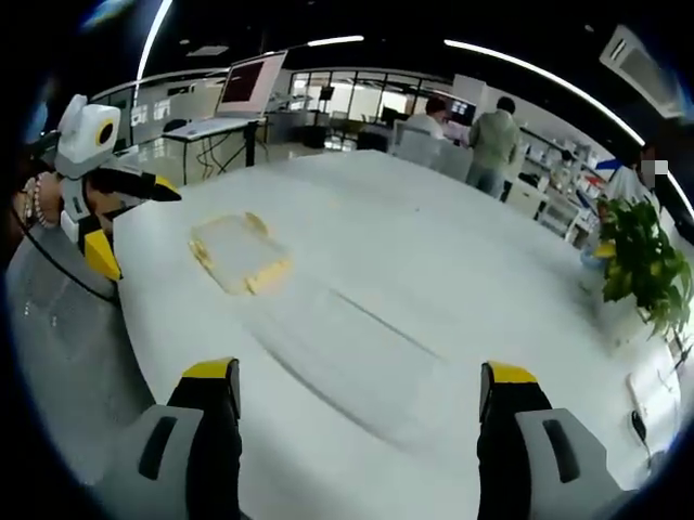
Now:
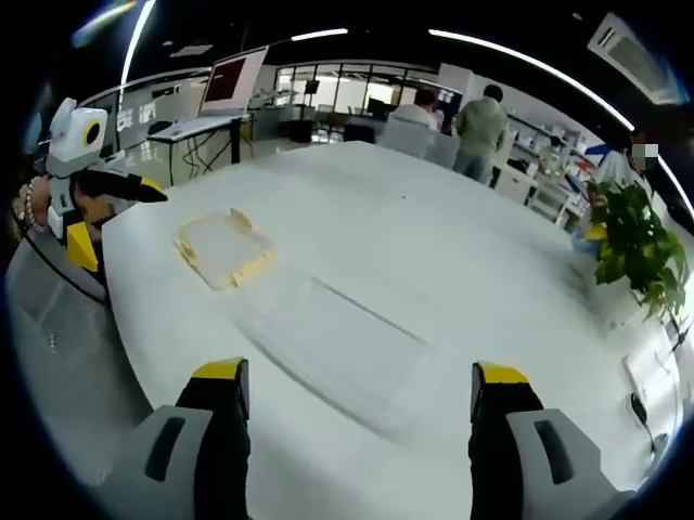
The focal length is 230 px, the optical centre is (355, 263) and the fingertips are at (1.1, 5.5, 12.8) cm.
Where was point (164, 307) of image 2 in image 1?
[176, 308]
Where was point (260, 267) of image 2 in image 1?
[276, 273]
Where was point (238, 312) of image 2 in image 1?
[252, 318]
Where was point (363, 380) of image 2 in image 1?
[375, 391]
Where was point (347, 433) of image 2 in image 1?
[356, 442]
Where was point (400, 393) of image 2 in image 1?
[410, 404]
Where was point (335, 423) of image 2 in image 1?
[345, 431]
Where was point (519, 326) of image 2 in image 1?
[527, 339]
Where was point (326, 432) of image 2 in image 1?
[336, 441]
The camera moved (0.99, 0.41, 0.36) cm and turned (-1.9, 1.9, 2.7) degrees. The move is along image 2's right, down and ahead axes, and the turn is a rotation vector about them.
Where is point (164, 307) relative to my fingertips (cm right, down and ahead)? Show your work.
In image 1: (176, 308)
Lens distortion: too large to triangulate
Estimated depth: about 19.8 cm
Right of the camera: about -22.7 cm
Down from the camera: about 5.2 cm
Offset = (right, down, depth) - fingertips = (-22.7, 5.2, 19.8) - (1.1, 5.5, 12.8) = (-23.8, -0.3, 7.0) cm
Between the fingers? no
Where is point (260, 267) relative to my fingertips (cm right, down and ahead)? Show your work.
In image 1: (276, 273)
Lens distortion: small
Corrected for the turn = (276, 273) rotated by (1.9, -1.9, -2.7) degrees = (268, 269)
Shift in x = 268 - 260 = 8 px, too small to triangulate
Estimated depth: about 28.0 cm
Right of the camera: about -12.3 cm
Down from the camera: about 0.5 cm
Offset = (right, down, depth) - fingertips = (-12.3, 0.5, 28.0) - (1.1, 5.5, 12.8) = (-13.4, -5.0, 15.2) cm
Between the fingers? no
